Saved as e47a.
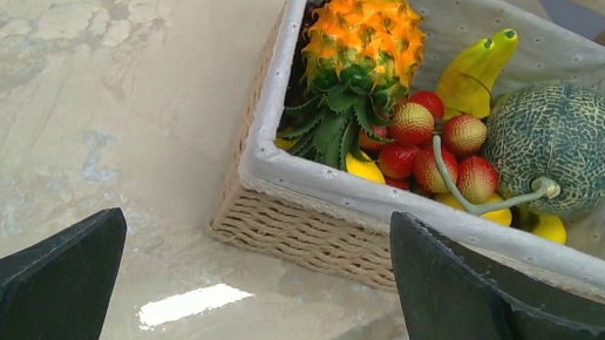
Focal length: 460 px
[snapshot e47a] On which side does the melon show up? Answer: right
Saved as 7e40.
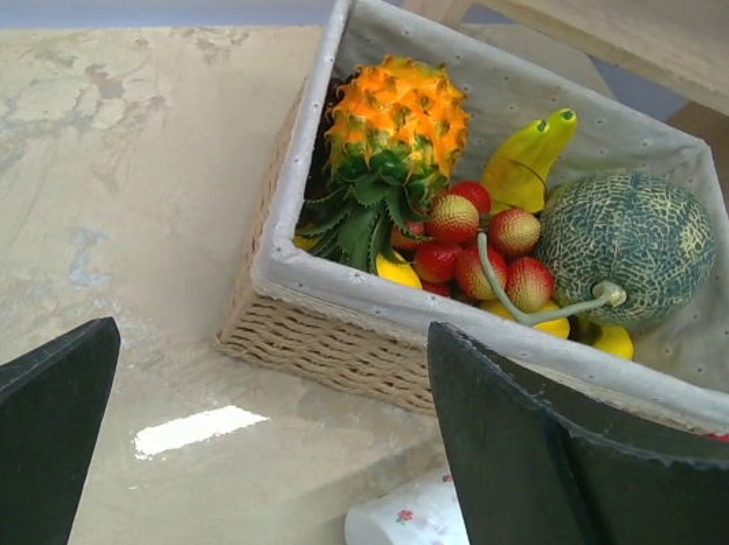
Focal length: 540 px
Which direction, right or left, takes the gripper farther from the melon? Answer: left
